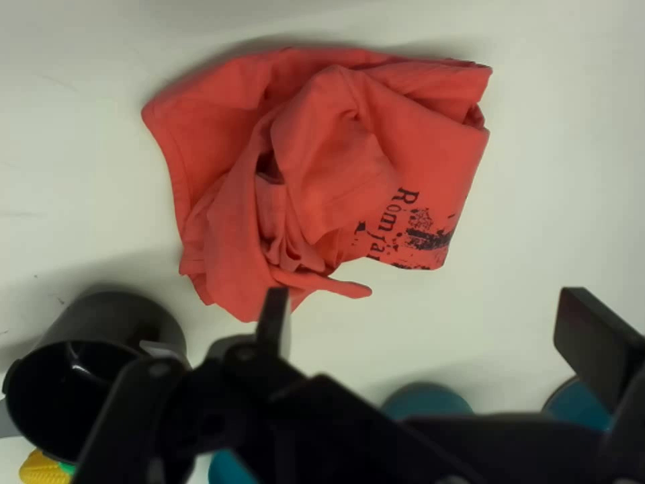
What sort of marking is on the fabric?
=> Dark printed lettering and a small graphic.
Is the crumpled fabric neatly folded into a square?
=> No, it's bunched up.
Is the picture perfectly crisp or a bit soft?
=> A bit soft and slightly blurry.
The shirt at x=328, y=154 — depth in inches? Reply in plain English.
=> I'd say 12.7 inches.
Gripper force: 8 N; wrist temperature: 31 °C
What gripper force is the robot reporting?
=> The gripper force is 8 N.
